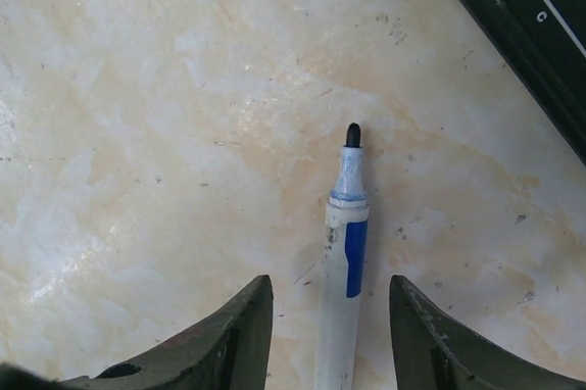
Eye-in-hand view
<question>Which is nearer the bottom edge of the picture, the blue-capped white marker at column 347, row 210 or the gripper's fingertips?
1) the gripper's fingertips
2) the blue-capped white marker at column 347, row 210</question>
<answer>1</answer>
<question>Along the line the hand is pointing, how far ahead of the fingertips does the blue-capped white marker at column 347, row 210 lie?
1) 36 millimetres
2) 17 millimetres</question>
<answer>2</answer>
